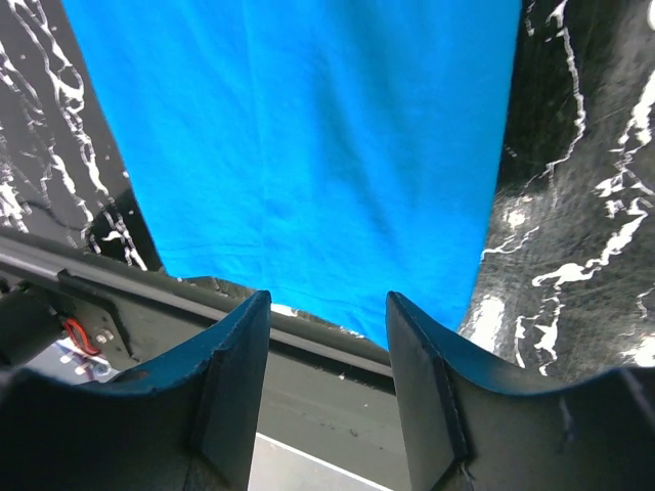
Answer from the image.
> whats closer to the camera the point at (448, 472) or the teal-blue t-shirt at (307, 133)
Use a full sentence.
Looking at the point at (448, 472) and the teal-blue t-shirt at (307, 133), what sits nearer the lens is the point at (448, 472).
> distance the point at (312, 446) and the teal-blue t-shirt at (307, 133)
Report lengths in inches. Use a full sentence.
The estimated distance from the teal-blue t-shirt at (307, 133) to the point at (312, 446) is 11 in.
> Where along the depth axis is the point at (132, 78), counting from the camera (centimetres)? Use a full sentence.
From the viewpoint of this photo, the point at (132, 78) is 20 cm away.
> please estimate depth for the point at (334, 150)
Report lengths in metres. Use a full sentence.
The distance from the camera to the point at (334, 150) is 0.18 m.
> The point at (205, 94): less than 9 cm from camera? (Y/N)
N
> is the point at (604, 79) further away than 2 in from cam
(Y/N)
Y
